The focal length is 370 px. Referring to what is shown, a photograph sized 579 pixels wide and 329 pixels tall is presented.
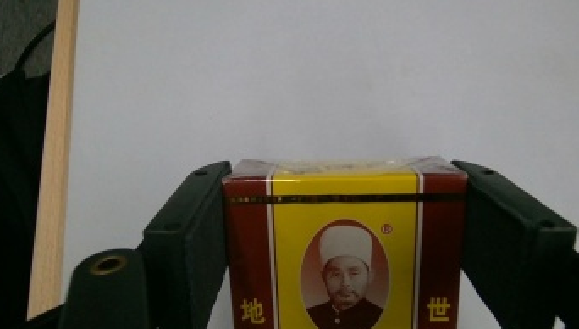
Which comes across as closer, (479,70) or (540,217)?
(540,217)

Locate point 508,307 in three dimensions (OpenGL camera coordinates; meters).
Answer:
(0.041, -0.027, -0.067)

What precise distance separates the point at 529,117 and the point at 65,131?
0.257 m

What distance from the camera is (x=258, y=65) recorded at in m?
0.206

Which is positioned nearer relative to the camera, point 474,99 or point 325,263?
point 325,263

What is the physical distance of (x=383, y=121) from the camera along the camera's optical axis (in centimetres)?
20.4

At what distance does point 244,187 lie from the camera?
3.12 inches

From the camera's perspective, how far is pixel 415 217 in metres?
0.079

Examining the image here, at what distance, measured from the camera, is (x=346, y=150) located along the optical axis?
0.194 metres

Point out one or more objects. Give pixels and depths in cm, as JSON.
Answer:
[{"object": "yellow-and-red box", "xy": [344, 263], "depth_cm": 8.1}]

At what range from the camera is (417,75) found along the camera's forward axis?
219 millimetres

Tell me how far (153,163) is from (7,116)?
162 millimetres

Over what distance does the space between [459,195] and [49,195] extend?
0.168 m

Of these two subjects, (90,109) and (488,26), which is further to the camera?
(488,26)

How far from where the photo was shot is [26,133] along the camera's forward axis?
0.842 feet

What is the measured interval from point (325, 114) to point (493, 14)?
153mm

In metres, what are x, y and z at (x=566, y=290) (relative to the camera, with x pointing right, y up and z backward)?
(0.049, -0.022, -0.063)

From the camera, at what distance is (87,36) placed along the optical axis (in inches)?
7.82
